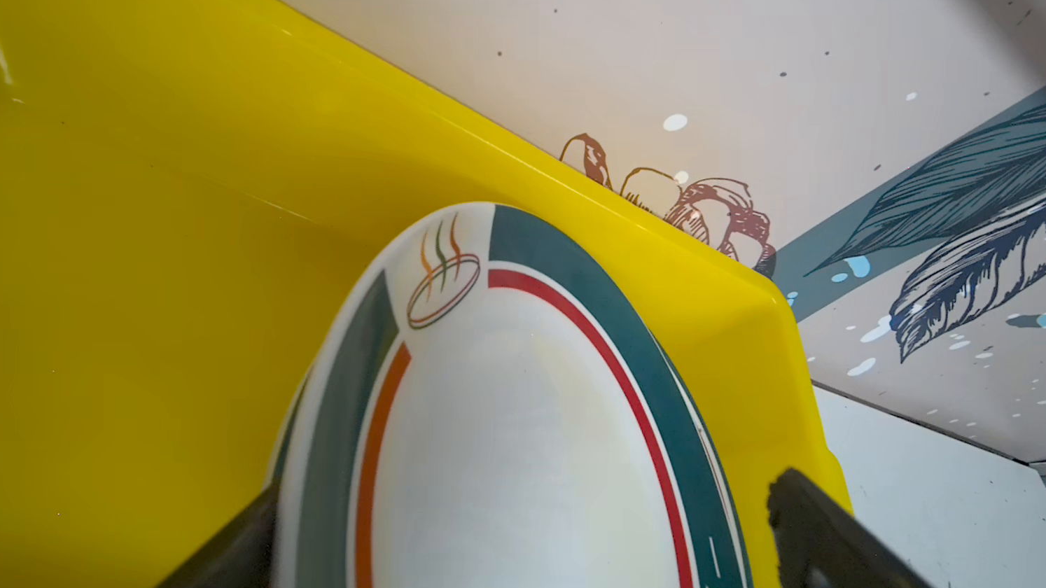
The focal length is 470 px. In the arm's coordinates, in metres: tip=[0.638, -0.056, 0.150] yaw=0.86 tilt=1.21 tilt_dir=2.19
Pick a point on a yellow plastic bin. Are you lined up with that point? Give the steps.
Yellow plastic bin: at (150, 165)
Going straight down, the gripper lands at: (354, 561)
Gap right in the image ≈ -0.116 m
Gap up in the image ≈ 0.124 m
Image right, in the arm's axes = (cos(yaw), sin(yaw)) = (cos(0.86), sin(0.86)) = (0.652, 0.758)
Image up, in the arm's axes = (-sin(yaw), cos(yaw)) = (-0.758, 0.652)
Move = gap right × image right + gap up × image up = -0.116 × (0.652, 0.758) + 0.124 × (-0.758, 0.652) = (-0.170, -0.007) m
New position = tip + move = (0.638, -0.056) + (-0.170, -0.007) = (0.468, -0.063) m
Distance to move = √((-0.170)² + (-0.007)²) = 0.170 m
Lined up (within 0.02 m)? 0.170 ≥ 0.02, so no
